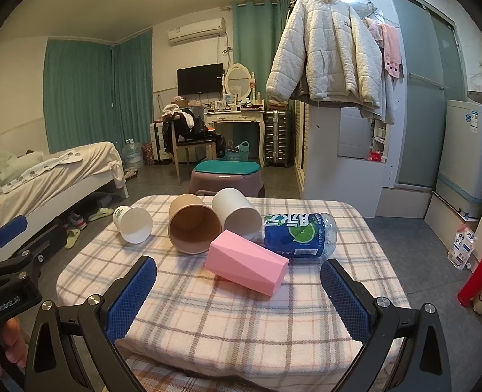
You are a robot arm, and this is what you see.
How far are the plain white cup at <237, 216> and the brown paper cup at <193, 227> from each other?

102 mm

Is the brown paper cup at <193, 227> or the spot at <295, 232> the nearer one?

the spot at <295, 232>

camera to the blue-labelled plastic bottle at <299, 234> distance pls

268 mm

